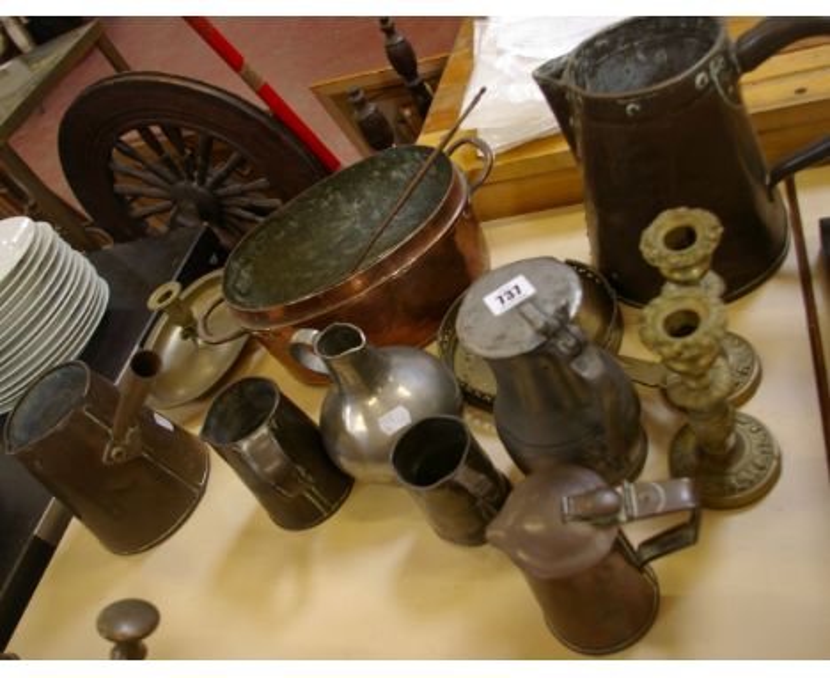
Operator: Compute the depth of the pewter jug seen at (x=550, y=373) in camera coordinates. Give it in millimetres. No need to be exact.
Robot: I'd say 1038 millimetres.
Operator: I'm wondering whether the metal jug lid seen at (x=550, y=526) is less wide than 200 millimetres. True or false?
Robot: True
Operator: Planning a pinch grasp on the copper jug with handle seen at (x=591, y=551): how wide is it (millimetres)? No need to be exact.
Robot: Looks like 160 millimetres.
Operator: So how long's the brass candlestick seen at (x=706, y=403) (millimetres)? No need to be exact.
Robot: It's about 203 millimetres long.
Operator: So how long's the dark wooden wheel (millimetres)? No need to be exact.
Robot: Around 437 millimetres, longest side.
Operator: At what distance from the camera does the metal jug lid seen at (x=550, y=526) appear (millimetres)? No need to be exact.
Robot: About 960 millimetres from the camera.
Operator: The brass candlestick seen at (x=706, y=403) — depth (millimetres)? No need to be exact.
Robot: Close to 1014 millimetres.
